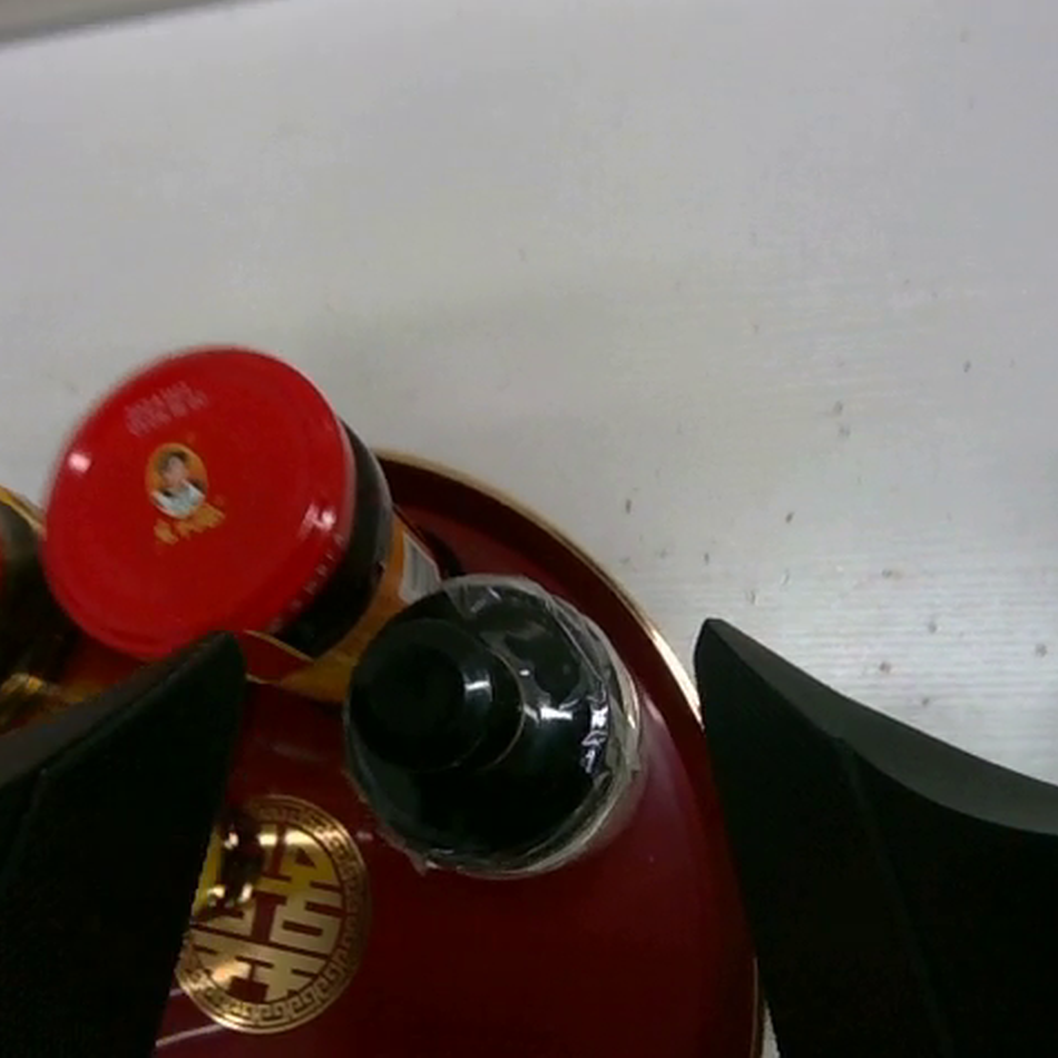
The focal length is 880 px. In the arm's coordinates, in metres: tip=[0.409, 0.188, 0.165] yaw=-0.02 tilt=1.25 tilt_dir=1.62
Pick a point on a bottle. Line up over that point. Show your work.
Bottle: at (495, 756)
Where the gripper would land: (466, 644)
Offset right in the image ~ 0.003 m
Offset up in the image ~ -0.018 m
Image right, in the arm's axes = (cos(yaw), sin(yaw)) = (cos(-0.02), sin(-0.02)) = (1.000, -0.020)
Image up, in the arm's axes = (-sin(yaw), cos(yaw)) = (0.020, 1.000)
Move = offset right * image right + offset up * image up = 0.003 * (1.000, -0.020) + (-0.018) * (0.020, 1.000) = (0.003, -0.018) m
New position = tip + move = (0.409, 0.188) + (0.003, -0.018) = (0.412, 0.170) m
Distance to move = sqrt(0.003**2 + (-0.018)**2) = 0.018 m
Lined up before moving (within 0.02 m)? 0.018 < 0.02, so yes
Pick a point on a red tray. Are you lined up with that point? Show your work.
Red tray: at (366, 956)
Where the gripper would land: (466, 644)
Offset right in the image ~ -0.068 m
Offset up in the image ~ -0.059 m
Image right, in the arm's axes = (cos(yaw), sin(yaw)) = (cos(-0.02), sin(-0.02)) = (1.000, -0.020)
Image up, in the arm's axes = (-sin(yaw), cos(yaw)) = (0.020, 1.000)
Move = offset right * image right + offset up * image up = -0.068 * (1.000, -0.020) + (-0.059) * (0.020, 1.000) = (-0.069, -0.058) m
New position = tip + move = (0.409, 0.188) + (-0.069, -0.058) = (0.340, 0.130) m
Distance to move = sqrt((-0.069)**2 + (-0.058)**2) = 0.090 m
Lined up (within 0.02 m)? 0.090 >= 0.02, so no
